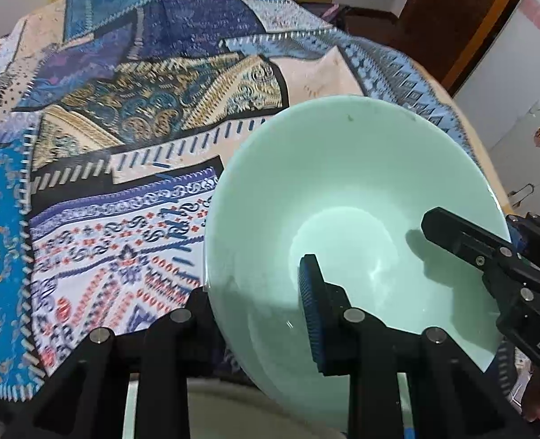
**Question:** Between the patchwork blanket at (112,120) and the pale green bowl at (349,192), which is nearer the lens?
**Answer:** The pale green bowl.

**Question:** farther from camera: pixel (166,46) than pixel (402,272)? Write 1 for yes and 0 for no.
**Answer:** 1

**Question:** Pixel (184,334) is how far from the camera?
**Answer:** 72mm.

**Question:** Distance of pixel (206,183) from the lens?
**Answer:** 191mm.

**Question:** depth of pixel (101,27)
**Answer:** 362mm.

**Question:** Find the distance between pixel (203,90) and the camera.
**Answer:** 212mm.

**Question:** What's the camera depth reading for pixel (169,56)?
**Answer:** 283mm.

